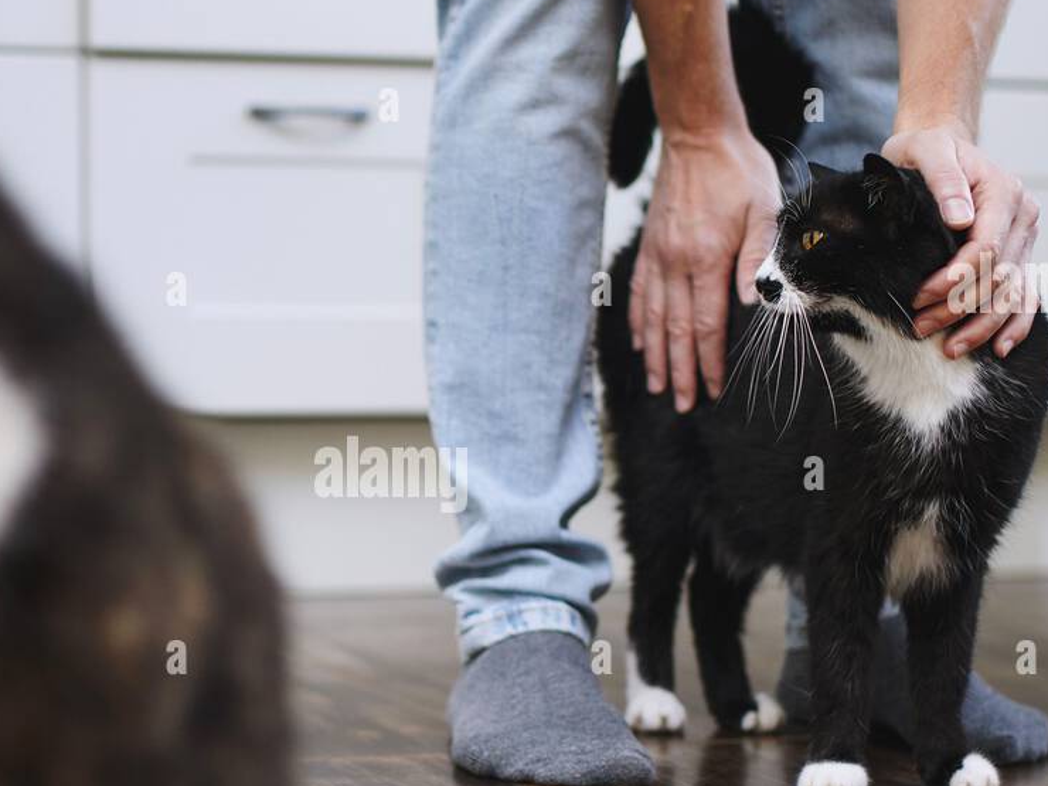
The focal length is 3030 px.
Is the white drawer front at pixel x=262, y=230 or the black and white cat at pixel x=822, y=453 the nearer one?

the black and white cat

